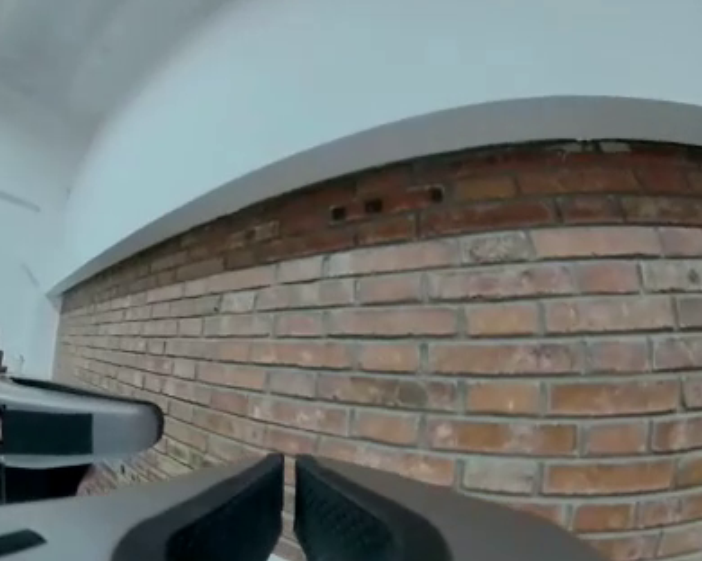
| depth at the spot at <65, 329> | 1187 mm |
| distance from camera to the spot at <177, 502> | 47 mm |
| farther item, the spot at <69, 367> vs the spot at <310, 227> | the spot at <69, 367> |
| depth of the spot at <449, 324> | 437 mm |
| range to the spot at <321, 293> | 538 mm |
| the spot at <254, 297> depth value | 599 mm |
